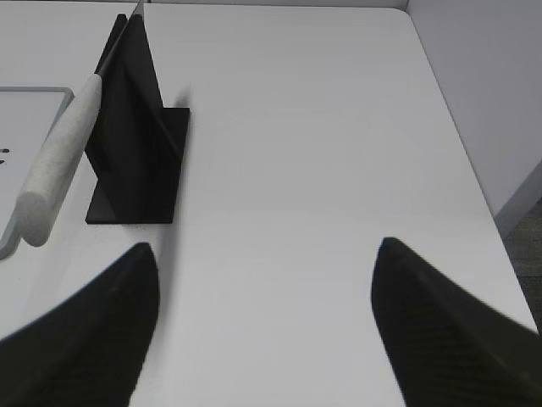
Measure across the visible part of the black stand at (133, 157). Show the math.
Actual size ≈ 16.9 cm
Edge pixels: (125, 223), (148, 49)
Apparent size = √((148 − 125)² + (223 − 49)²) = 176 px
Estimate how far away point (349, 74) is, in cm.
52.2
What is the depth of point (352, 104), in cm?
48.6
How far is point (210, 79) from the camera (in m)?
0.508
